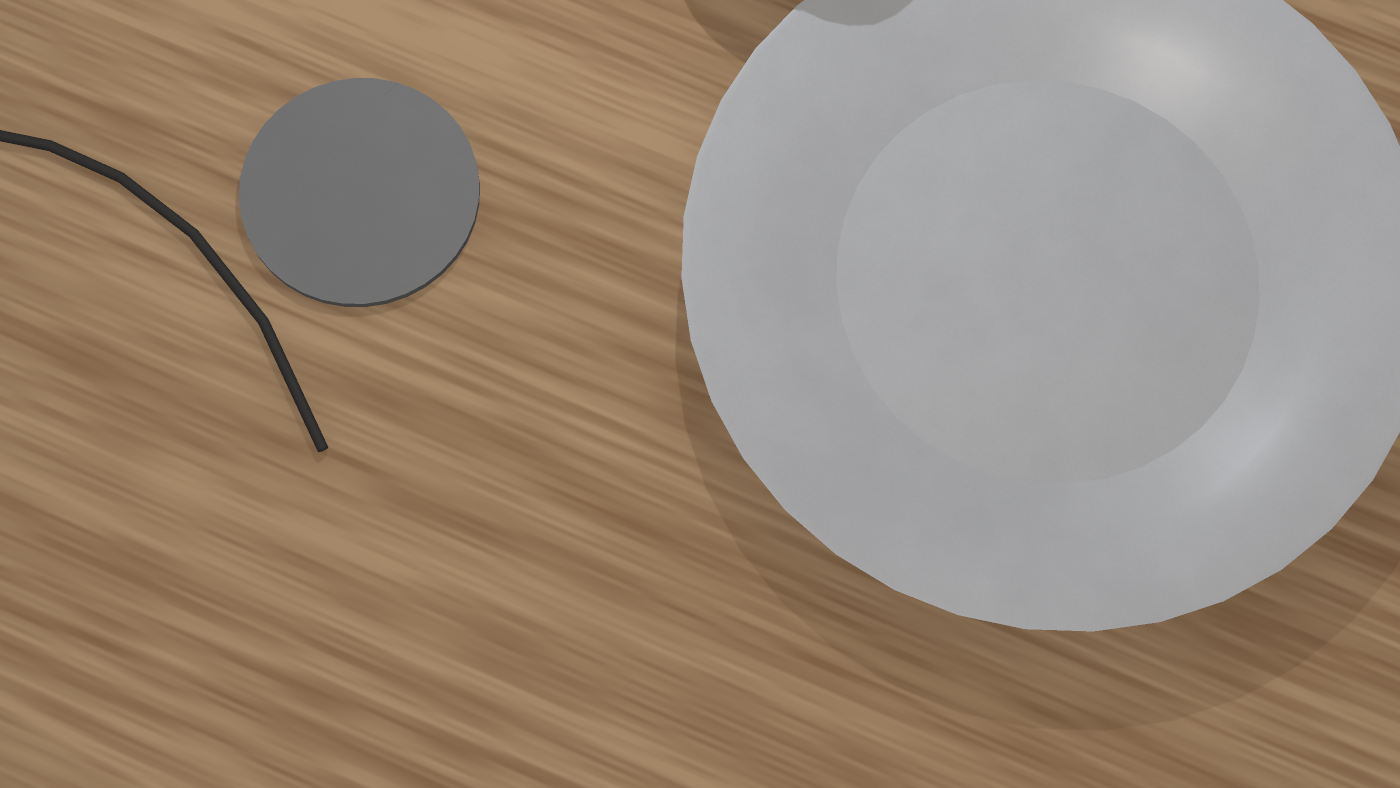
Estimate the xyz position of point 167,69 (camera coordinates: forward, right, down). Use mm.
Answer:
(894, -199, -121)

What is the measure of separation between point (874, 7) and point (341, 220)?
0.211m

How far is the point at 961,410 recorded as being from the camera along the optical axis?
859 mm

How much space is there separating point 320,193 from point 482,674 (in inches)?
7.37

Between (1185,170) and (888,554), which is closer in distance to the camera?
(888,554)

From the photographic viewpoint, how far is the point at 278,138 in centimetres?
88.3

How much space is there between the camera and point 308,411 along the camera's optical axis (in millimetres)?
856

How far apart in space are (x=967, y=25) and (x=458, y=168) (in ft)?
0.643

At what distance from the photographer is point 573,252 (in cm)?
87.7

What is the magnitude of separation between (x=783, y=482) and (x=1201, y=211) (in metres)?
0.190

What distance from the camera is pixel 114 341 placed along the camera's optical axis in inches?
34.10

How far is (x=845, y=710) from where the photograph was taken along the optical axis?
834 mm

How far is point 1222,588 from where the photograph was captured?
823 mm

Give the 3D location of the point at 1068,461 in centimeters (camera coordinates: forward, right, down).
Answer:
(85.4, 13.1, 2.4)

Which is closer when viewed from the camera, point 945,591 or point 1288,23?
point 945,591

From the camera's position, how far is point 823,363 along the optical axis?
859mm

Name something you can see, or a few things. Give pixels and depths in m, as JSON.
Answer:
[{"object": "coaster", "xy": [359, 192], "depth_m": 0.878}]
